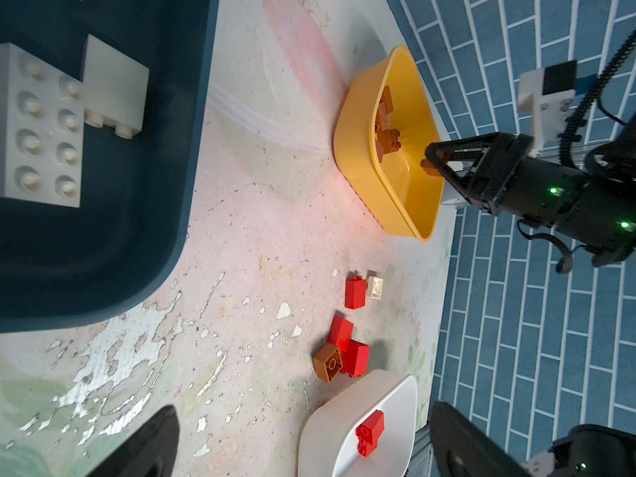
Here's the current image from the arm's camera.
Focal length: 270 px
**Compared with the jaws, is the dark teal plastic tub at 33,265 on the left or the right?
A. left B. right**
A

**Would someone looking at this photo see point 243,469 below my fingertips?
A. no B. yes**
B

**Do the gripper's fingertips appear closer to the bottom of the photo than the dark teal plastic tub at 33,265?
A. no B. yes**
B

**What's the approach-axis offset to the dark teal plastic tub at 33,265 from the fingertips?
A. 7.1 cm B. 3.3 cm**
A

